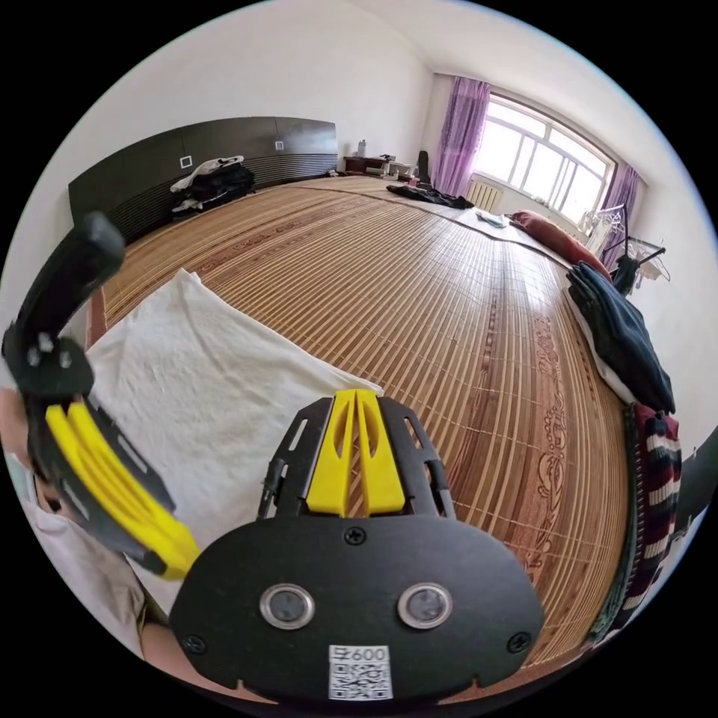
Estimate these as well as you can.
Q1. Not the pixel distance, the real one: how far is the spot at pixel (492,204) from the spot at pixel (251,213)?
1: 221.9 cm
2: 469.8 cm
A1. 2

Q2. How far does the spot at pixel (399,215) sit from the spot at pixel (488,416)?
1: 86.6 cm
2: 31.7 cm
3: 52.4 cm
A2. 1

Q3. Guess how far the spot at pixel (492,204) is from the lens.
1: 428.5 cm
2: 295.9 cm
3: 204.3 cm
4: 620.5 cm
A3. 2

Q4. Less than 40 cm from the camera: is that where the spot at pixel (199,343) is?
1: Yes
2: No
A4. 1

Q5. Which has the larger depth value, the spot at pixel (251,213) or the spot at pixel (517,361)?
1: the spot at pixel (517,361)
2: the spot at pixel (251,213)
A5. 2

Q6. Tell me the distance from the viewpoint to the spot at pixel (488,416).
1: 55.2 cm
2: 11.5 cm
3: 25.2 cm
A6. 3

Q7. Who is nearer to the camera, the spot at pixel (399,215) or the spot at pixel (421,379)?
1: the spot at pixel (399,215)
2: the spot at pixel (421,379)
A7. 2

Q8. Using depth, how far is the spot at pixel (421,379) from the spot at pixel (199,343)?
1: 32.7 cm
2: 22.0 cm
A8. 1

